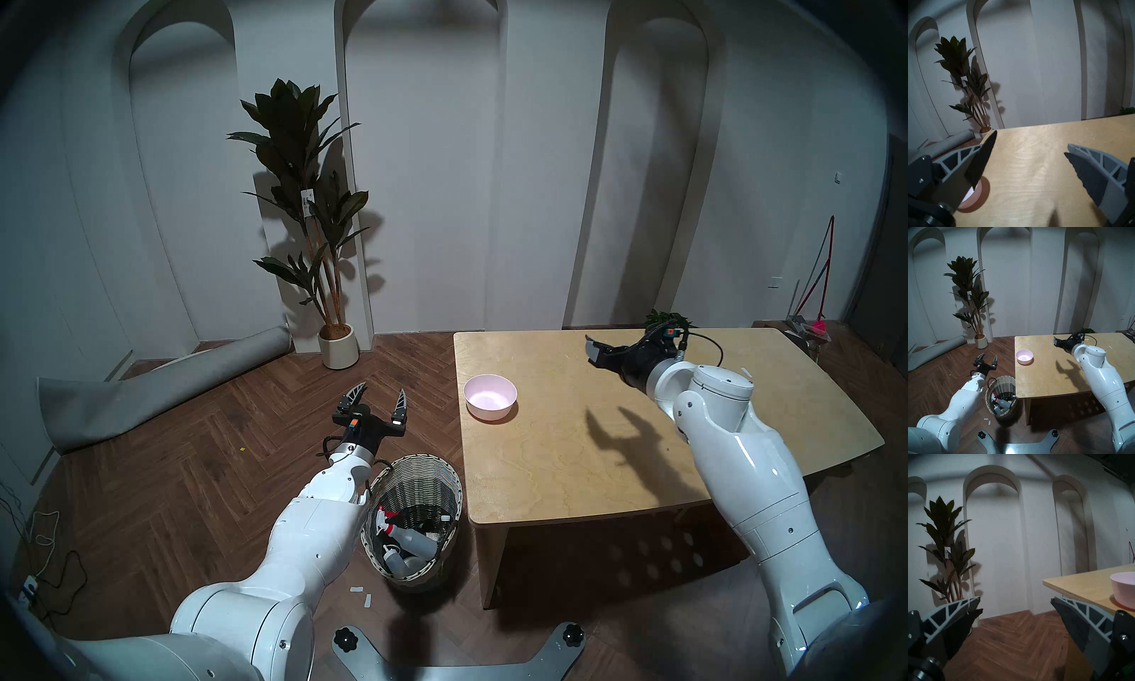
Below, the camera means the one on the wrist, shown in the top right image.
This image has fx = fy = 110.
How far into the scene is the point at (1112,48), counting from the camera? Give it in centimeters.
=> 126 centimeters.
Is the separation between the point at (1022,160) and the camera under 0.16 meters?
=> no
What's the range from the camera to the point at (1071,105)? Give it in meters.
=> It's about 1.52 meters away.
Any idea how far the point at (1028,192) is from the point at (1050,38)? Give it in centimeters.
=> The distance is about 147 centimeters.
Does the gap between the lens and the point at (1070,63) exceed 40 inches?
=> yes
